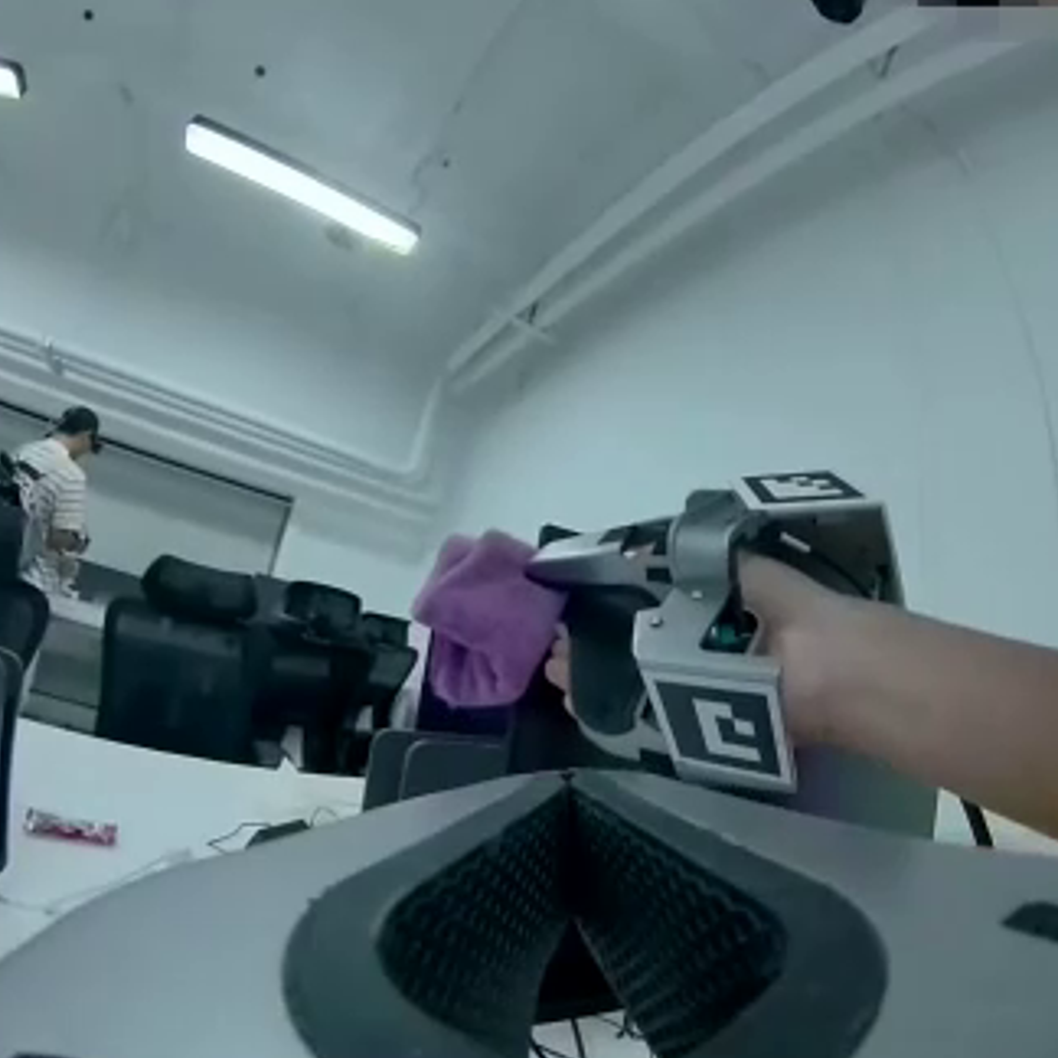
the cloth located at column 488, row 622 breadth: 7.8 cm
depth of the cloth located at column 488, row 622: 27.0 cm
